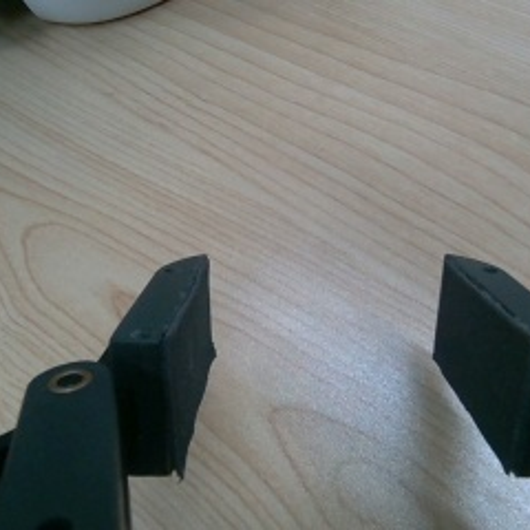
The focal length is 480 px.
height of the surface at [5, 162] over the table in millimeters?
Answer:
0mm.
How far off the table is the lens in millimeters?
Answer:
118mm.
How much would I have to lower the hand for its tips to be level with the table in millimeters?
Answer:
18mm.
